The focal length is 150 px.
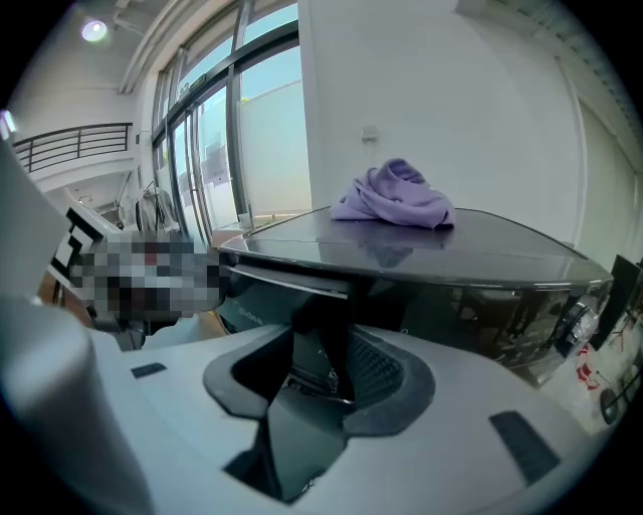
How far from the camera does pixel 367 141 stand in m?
0.713

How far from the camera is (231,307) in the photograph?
13.4 centimetres

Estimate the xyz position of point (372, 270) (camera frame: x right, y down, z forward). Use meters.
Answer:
(0.035, 0.012, 0.103)

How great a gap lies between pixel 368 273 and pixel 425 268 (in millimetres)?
44

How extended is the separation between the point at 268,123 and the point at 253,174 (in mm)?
500

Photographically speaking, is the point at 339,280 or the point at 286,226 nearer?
the point at 339,280

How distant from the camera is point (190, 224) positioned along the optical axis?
194.9cm

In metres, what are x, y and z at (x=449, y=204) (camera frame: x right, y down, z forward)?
(0.183, -0.069, 0.174)

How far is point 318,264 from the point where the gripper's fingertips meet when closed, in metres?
0.045

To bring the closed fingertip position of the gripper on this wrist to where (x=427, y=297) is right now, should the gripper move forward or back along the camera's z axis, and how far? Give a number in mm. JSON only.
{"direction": "back", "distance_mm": 18}

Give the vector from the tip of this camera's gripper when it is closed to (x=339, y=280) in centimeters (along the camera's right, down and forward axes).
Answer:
(1.9, -3.3, 0.1)

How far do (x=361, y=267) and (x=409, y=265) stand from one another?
37 millimetres

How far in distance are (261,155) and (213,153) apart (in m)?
0.790

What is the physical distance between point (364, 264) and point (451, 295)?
76 mm

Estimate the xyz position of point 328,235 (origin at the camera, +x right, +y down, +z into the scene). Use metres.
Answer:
(0.007, -0.018, 0.163)

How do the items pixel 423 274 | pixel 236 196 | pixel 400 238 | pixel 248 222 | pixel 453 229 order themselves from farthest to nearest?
1. pixel 236 196
2. pixel 248 222
3. pixel 453 229
4. pixel 400 238
5. pixel 423 274

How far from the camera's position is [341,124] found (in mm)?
715

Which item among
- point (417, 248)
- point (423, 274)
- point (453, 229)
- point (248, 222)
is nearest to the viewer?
point (423, 274)

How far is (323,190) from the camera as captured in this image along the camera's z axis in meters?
0.876

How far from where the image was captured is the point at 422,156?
64.5 cm

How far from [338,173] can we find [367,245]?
0.837 metres

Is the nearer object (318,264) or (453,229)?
(318,264)

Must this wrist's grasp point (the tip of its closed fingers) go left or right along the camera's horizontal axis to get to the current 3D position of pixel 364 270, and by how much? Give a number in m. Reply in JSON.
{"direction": "right", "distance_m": 0.037}

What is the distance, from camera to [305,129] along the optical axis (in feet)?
2.484

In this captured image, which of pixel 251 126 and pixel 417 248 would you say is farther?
pixel 251 126

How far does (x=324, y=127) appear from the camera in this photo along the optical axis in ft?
2.454

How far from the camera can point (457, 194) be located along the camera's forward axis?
645 mm
